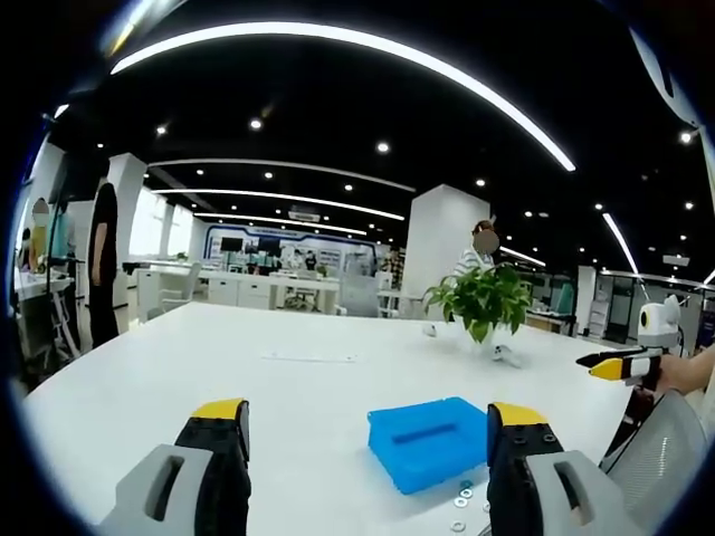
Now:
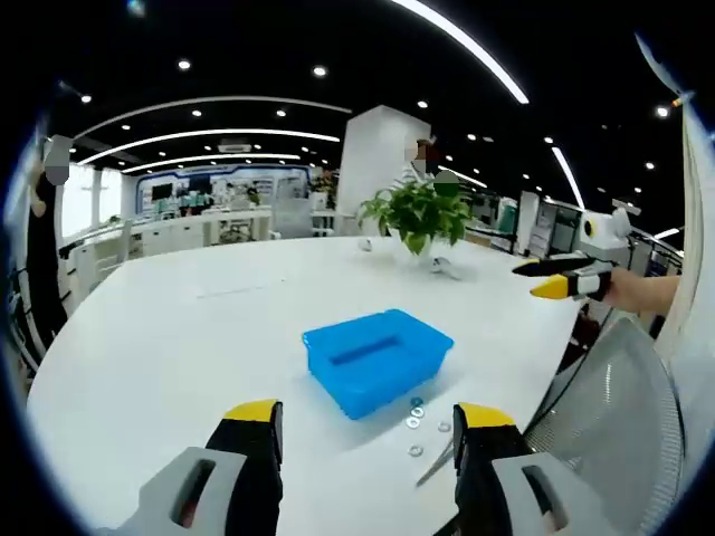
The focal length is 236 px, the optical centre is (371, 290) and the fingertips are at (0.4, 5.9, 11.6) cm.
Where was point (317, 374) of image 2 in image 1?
[376, 450]
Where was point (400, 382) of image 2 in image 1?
[453, 465]
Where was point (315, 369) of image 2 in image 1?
[375, 445]
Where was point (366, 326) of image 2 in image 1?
[428, 411]
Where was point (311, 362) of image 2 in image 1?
[371, 438]
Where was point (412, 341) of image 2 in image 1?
[469, 428]
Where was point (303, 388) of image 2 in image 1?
[363, 461]
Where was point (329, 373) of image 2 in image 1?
[388, 450]
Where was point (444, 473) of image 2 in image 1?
out of view
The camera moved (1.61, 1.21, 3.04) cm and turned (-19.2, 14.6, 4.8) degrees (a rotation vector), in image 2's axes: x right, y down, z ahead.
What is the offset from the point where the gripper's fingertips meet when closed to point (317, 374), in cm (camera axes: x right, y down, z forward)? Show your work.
Match in image 1: (376, 450)
Lens distortion: too large to triangulate
Depth ≈ 26.7 cm
Right of the camera ≈ -6.4 cm
Down from the camera ≈ 10.1 cm
Offset = (right, down, depth) − fingertips = (-6.4, 10.1, 26.7) − (0.4, 5.9, 11.6) = (-6.8, 4.2, 15.1) cm
Would closing now pinch that exact spot? no
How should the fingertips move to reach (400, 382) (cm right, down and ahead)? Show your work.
Match in image 1: (453, 465)
Lens distortion: too large to triangulate
Depth ≈ 24.8 cm
Right of the camera ≈ 3.3 cm
Down from the camera ≈ 10.2 cm
Offset = (right, down, depth) − fingertips = (3.3, 10.2, 24.8) − (0.4, 5.9, 11.6) = (2.9, 4.3, 13.2) cm
Would closing now pinch that exact spot? no
